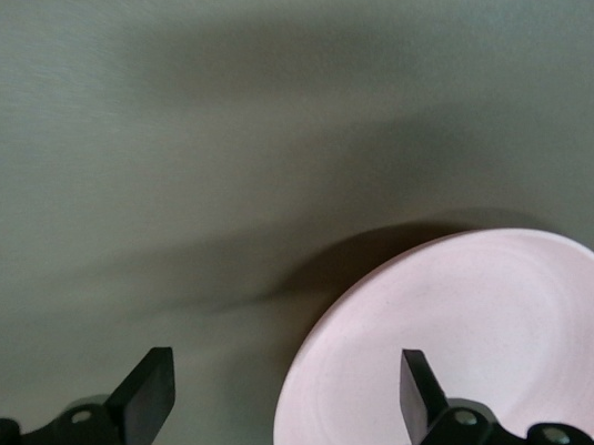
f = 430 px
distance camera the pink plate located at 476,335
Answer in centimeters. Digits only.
23.9
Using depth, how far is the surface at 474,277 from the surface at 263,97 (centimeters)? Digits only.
14.1
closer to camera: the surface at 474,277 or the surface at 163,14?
surface at 163,14
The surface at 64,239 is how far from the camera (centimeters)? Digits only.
19.2
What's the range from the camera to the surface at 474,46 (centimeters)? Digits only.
19.2
